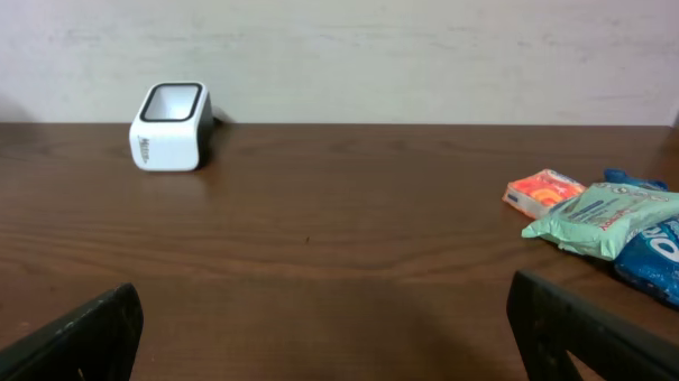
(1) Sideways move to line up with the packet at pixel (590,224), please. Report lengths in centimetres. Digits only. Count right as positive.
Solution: 25.0
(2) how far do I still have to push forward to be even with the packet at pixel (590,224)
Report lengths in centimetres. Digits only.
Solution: 21.3
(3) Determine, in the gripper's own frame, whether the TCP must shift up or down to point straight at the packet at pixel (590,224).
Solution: down
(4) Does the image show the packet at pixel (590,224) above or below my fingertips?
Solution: above
